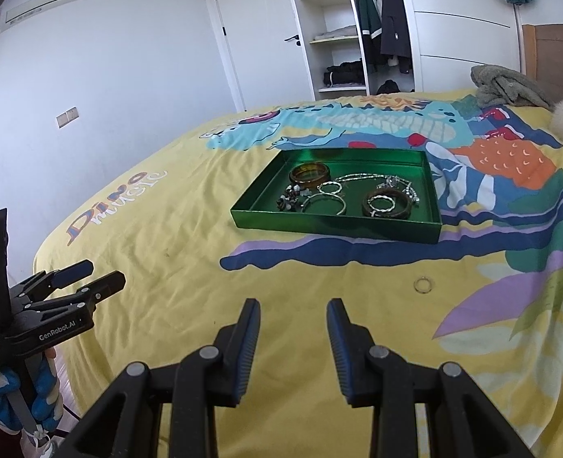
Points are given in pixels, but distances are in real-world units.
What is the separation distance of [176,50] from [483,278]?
2.590 m

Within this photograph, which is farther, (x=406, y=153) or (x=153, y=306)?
(x=406, y=153)

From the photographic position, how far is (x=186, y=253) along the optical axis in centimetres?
38.0

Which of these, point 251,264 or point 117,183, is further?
point 117,183

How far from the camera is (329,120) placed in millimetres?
743

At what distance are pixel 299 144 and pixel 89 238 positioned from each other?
23.36 inches

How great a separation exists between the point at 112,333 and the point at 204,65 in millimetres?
2579

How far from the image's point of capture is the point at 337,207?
0.375m

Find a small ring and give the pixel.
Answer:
(422,284)

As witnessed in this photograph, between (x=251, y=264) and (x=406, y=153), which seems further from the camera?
(x=406, y=153)

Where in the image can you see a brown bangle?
[310, 173]

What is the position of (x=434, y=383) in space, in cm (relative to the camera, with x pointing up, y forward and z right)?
(-5.1, 5.9, 5.0)

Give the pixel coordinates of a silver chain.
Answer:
(362, 178)

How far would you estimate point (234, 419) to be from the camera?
0.174m

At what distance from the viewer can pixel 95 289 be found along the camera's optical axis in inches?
6.47

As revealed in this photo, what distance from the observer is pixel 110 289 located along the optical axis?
18.0cm

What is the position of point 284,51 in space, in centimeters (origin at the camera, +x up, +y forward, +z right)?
(165.5, 190.4, 0.5)

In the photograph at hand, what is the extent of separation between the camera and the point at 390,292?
24.1 centimetres

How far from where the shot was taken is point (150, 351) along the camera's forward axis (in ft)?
0.818

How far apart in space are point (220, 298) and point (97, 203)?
2.497ft

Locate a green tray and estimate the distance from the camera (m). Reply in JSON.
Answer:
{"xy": [337, 225], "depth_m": 0.317}
